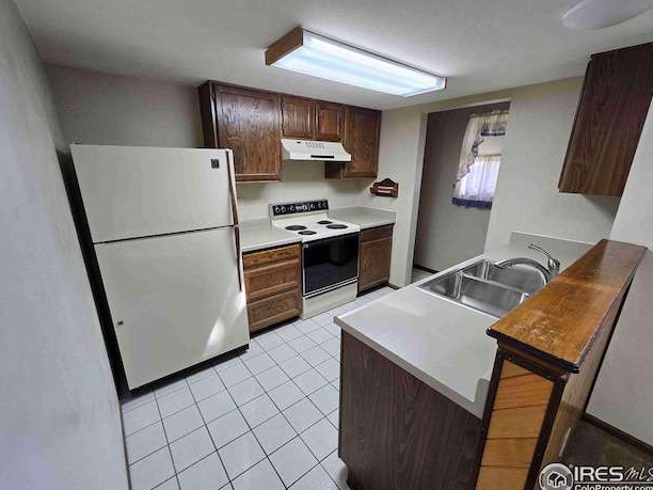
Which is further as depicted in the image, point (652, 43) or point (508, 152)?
point (508, 152)

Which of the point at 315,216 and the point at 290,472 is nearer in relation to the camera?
the point at 290,472

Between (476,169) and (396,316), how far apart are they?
2.85 metres

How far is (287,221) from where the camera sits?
10.1 feet

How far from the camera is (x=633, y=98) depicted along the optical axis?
1.50m

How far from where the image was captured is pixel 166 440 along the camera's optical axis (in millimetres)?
1598

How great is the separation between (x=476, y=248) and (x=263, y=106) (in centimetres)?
302

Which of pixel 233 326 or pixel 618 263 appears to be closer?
pixel 618 263

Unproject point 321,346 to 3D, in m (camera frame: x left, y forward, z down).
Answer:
(0.04, 2.41, 0.89)

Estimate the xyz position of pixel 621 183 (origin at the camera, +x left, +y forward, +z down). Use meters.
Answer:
(-1.70, 1.59, -0.36)

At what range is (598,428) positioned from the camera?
1.65 meters

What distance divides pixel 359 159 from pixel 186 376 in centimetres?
272

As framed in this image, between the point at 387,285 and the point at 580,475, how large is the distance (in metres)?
2.36

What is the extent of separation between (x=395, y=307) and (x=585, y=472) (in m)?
1.43

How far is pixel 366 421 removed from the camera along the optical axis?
118 centimetres

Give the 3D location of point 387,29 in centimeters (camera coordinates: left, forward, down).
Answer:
(-29, 130, -100)

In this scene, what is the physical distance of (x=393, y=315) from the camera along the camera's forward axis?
4.00ft

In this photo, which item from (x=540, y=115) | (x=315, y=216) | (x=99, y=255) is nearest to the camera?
(x=99, y=255)

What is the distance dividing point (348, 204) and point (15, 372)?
3400 millimetres

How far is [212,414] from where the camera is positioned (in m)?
1.75

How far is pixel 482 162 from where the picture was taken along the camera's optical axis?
3239mm

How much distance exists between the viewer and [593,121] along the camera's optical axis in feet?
5.34

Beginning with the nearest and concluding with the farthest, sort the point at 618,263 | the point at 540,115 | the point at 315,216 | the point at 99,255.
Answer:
the point at 618,263 < the point at 99,255 < the point at 540,115 < the point at 315,216
